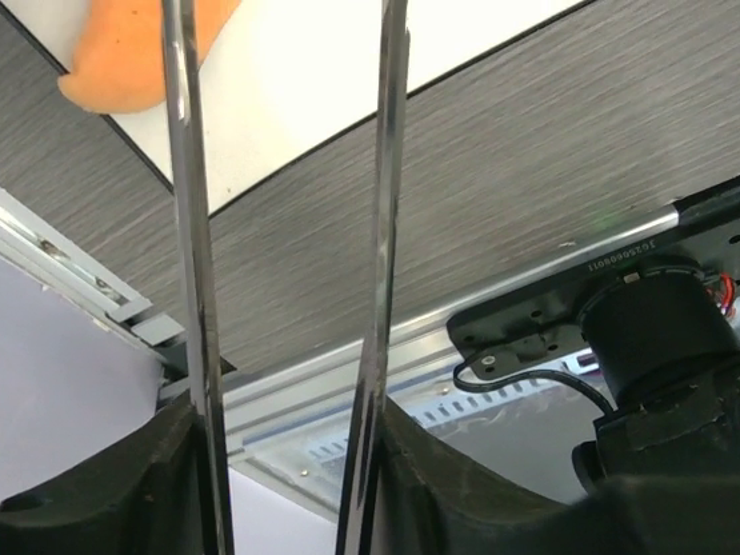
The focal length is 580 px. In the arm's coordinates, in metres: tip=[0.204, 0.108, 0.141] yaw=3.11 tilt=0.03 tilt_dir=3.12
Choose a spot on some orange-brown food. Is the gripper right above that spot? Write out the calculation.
Orange-brown food: at (112, 83)
Spot straight below the gripper: (278, 139)
Gap right in the picture ≈ -0.055 m
Gap up in the picture ≈ 0.030 m
Picture right, in the arm's axes = (cos(yaw), sin(yaw)) = (cos(3.11), sin(3.11)) = (-1.000, 0.032)
Picture up, in the arm's axes = (-sin(yaw), cos(yaw)) = (-0.032, -1.000)
Move = gap right × picture right + gap up × picture up = -0.055 × (-1.000, 0.032) + 0.030 × (-0.032, -1.000) = (0.054, -0.032) m
Goal = tip + move = (0.204, 0.108) + (0.054, -0.032) = (0.258, 0.076) m
Length of the move = √(0.054² + (-0.032)²) = 0.063 m
Lined up (within 0.02 m)? 0.063 ≥ 0.02, so no
